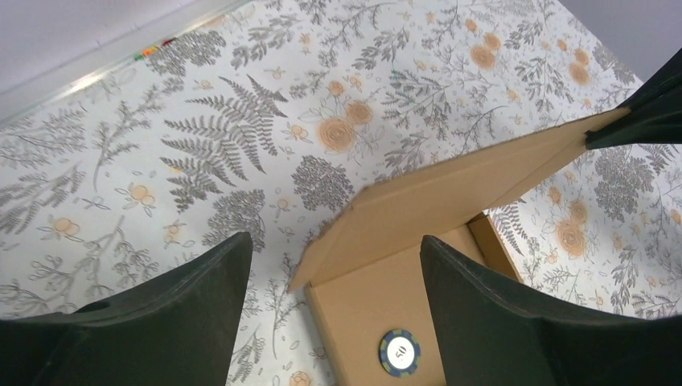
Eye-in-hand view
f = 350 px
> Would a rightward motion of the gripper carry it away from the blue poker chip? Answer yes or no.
no
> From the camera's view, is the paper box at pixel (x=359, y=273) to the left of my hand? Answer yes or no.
no
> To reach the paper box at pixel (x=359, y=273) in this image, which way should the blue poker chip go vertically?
up
